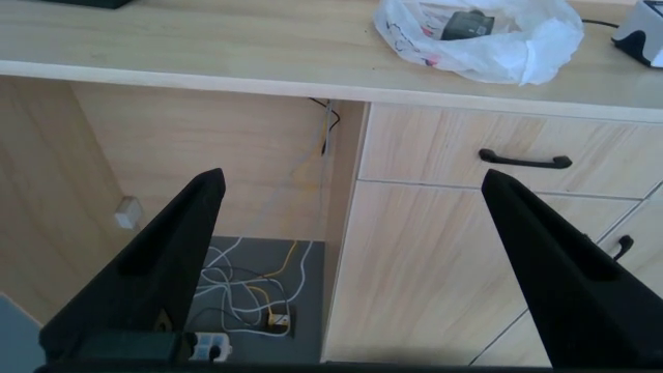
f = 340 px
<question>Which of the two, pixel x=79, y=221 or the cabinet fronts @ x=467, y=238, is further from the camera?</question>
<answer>Pixel x=79, y=221 lies farther out.</answer>
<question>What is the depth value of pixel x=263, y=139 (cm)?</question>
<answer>It's about 103.6 centimetres away.</answer>
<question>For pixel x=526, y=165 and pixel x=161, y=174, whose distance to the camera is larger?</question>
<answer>Pixel x=161, y=174 is deeper.</answer>
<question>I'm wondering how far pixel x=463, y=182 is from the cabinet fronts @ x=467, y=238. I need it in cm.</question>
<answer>Roughly 14.3 centimetres in a straight line.</answer>
